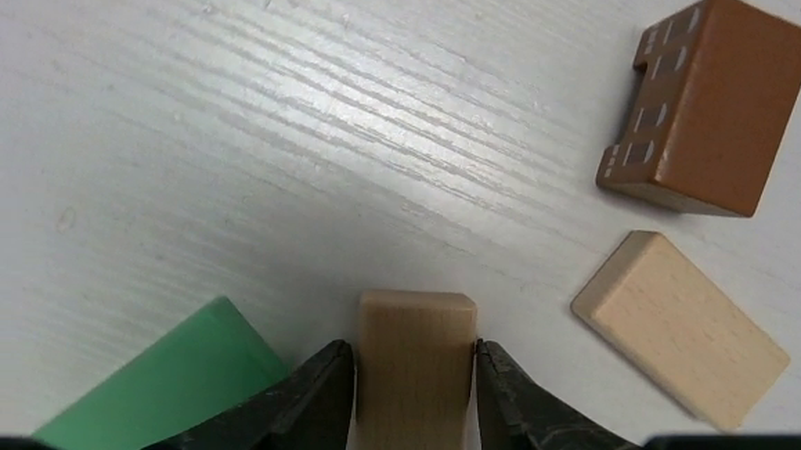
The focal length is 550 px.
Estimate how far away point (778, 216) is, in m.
0.16
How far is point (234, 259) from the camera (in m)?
0.14
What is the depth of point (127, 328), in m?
0.14
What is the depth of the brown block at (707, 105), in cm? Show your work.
True span ~ 3.5 cm
Endpoints: (641, 83), (784, 131)
Span in the image = sqrt((784 - 641)**2 + (131 - 83)**2) = 151 px
Distance from the camera = focal length * true span / span in the image = 550 * 3.5 / 151 = 12.7 cm
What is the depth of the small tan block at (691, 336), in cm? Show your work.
True span ~ 6.0 cm
Endpoints: (606, 263), (761, 397)
Span in the image = sqrt((761 - 606)**2 + (397 - 263)**2) = 205 px
Distance from the camera = focal length * true span / span in the image = 550 * 6.0 / 205 = 16.1 cm
